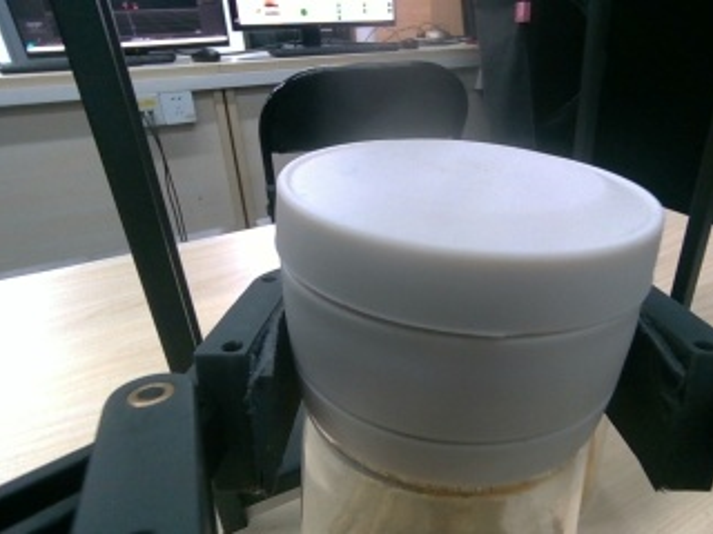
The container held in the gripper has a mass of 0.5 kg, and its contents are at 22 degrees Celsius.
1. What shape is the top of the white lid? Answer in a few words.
Round and flat
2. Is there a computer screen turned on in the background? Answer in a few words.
Yes, there is.
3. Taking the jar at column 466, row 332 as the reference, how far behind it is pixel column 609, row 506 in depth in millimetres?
175
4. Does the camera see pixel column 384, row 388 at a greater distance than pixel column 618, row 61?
No
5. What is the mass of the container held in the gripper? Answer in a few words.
0.5 kg
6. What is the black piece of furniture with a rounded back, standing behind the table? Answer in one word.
Chair
